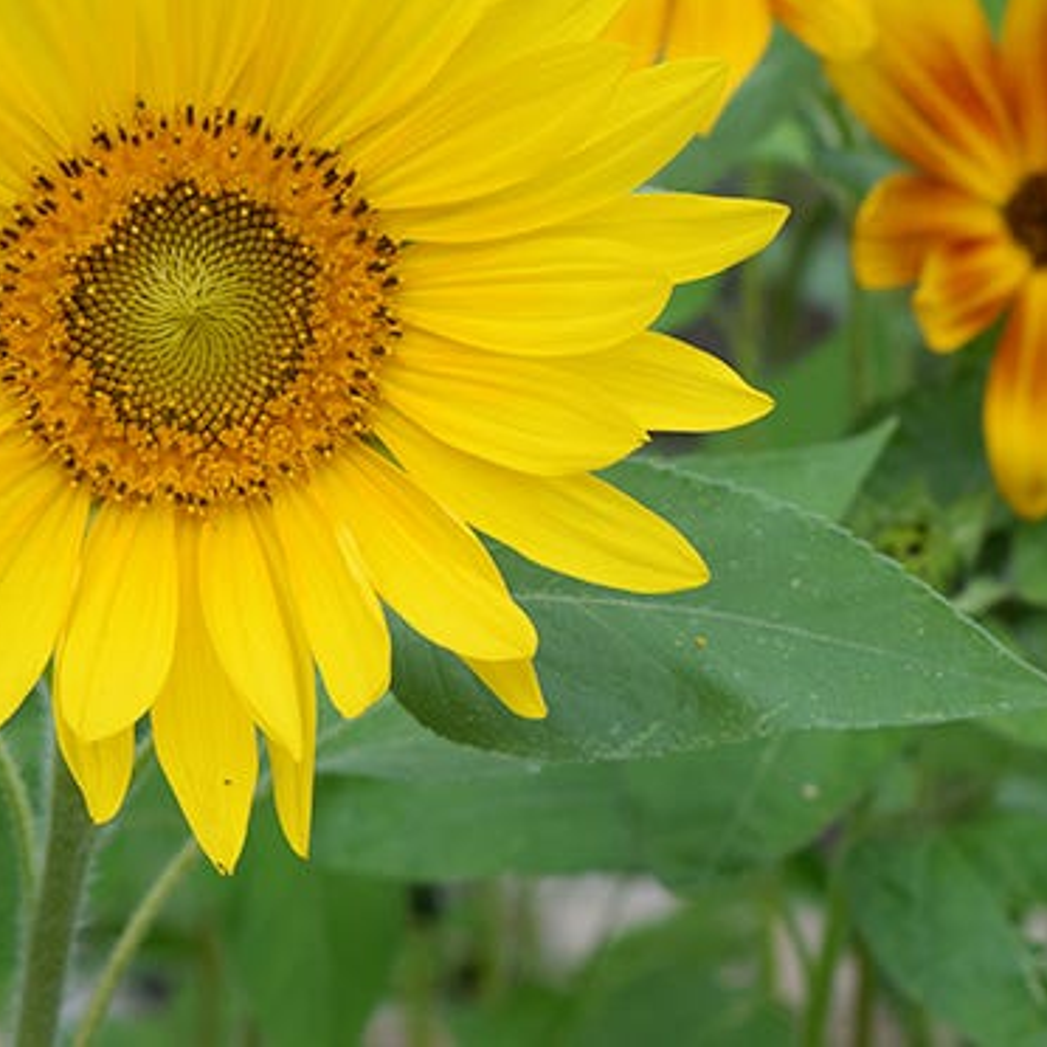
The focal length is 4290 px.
Q1. What is the length of the yellow petal at <553, 516> at its widest or tallest, whichever is longer, in centimetres? Use a full sentence.
A1. The physical length of the yellow petal at <553, 516> comes to roughly 4.5 cm.

Q2. Set the gripper width for the sunflower center disk at <192, 308>: how wide is it, in centimetres? Use a full sentence.
A2. The real width of the sunflower center disk at <192, 308> is roughly 5.3 cm.

